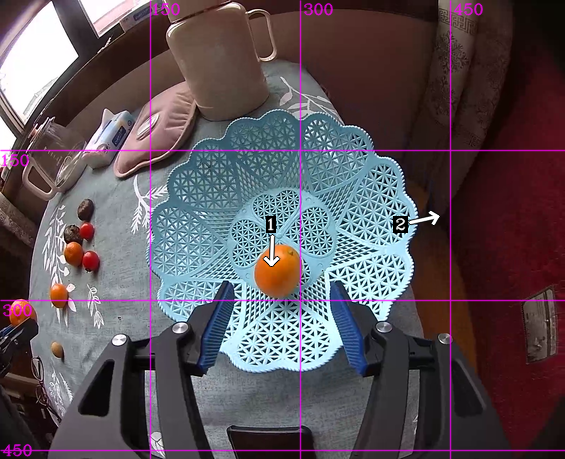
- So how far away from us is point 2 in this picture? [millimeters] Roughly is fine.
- 824 millimetres.
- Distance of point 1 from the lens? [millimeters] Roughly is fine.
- 149 millimetres.
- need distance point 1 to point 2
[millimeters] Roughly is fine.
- 1006 millimetres.
